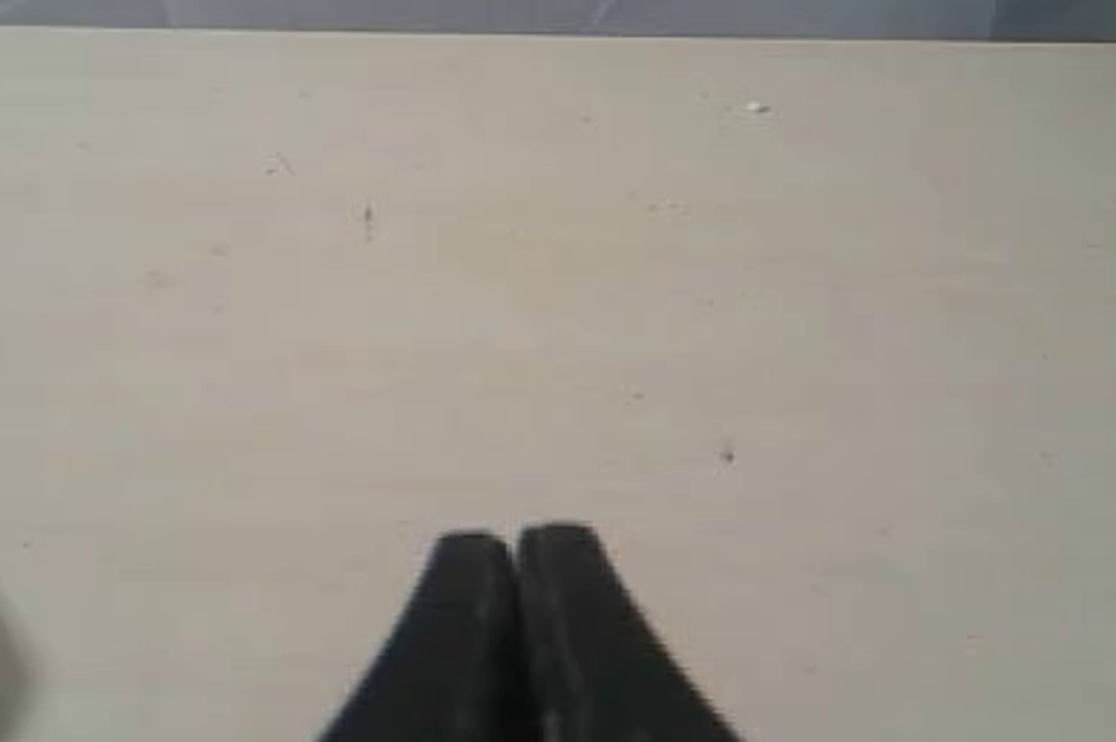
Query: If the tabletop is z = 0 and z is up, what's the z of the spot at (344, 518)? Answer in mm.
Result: 0 millimeters
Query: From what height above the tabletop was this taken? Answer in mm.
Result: 263 millimeters
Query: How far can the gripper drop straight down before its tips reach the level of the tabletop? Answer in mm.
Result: 172 millimeters
